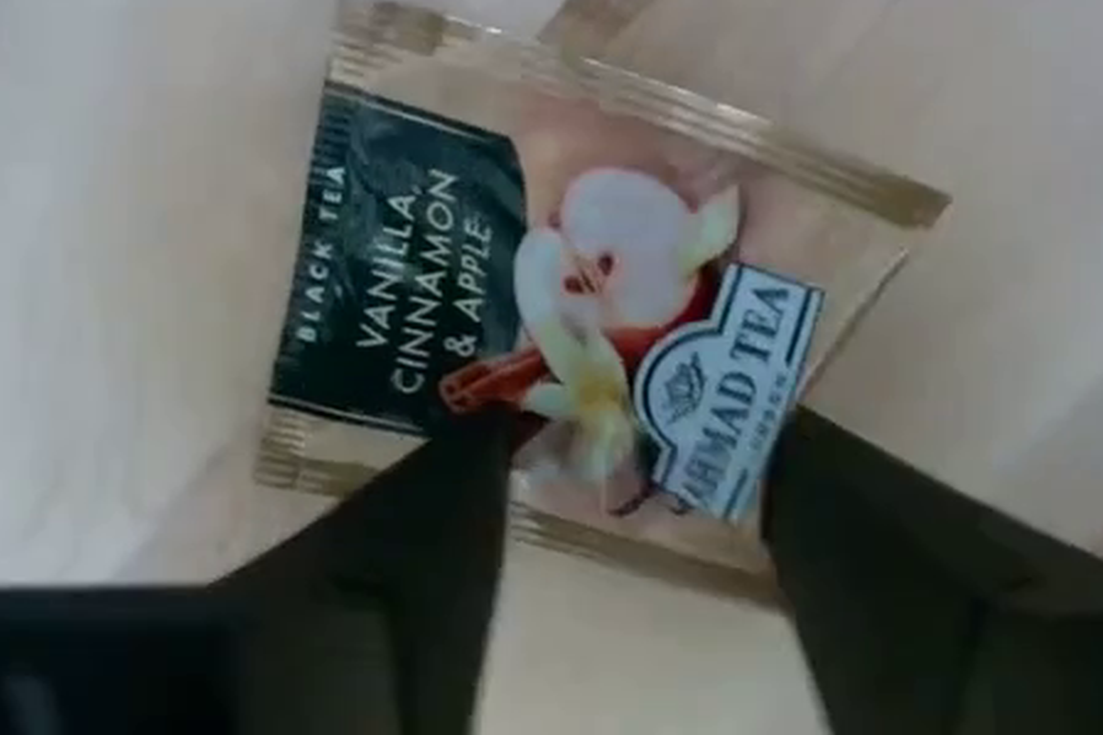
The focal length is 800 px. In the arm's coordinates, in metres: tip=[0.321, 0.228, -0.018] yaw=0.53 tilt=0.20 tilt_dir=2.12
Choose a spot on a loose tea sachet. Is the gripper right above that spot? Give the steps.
Loose tea sachet: at (585, 293)
Spot straight below the gripper: (639, 439)
Error right in the image ≈ -0.008 m
Error up in the image ≈ 0.024 m
Image right, in the arm's axes = (cos(yaw), sin(yaw)) = (cos(0.53), sin(0.53)) = (0.863, 0.506)
Image up, in the arm's axes = (-sin(yaw), cos(yaw)) = (-0.506, 0.863)
Move = error right × image right + error up × image up = -0.008 × (0.863, 0.506) + 0.024 × (-0.506, 0.863) = (-0.019, 0.017) m
Goal = tip + move = (0.321, 0.228) + (-0.019, 0.017) = (0.302, 0.245) m
Distance to move = √((-0.019)² + 0.017²) = 0.025 m
Lined up (within 0.02 m)? 0.025 ≥ 0.02, so no
